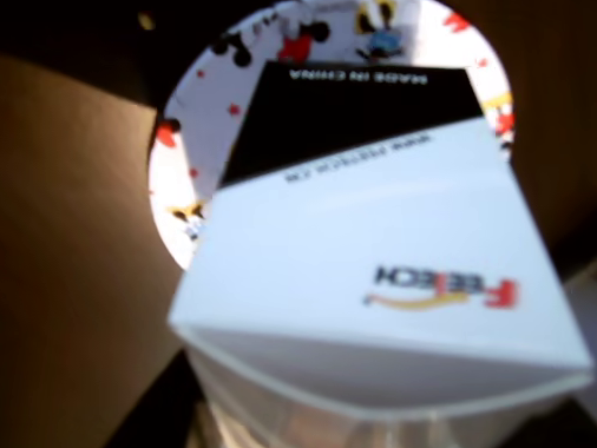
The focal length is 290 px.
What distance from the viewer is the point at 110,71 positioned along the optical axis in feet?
0.454

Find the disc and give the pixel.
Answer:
(218, 106)

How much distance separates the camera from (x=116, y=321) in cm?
18.2

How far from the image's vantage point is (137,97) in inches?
5.59

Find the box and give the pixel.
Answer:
(382,285)

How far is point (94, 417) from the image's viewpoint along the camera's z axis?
20.5 cm

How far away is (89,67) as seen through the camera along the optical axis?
137mm

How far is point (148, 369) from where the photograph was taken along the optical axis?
198mm
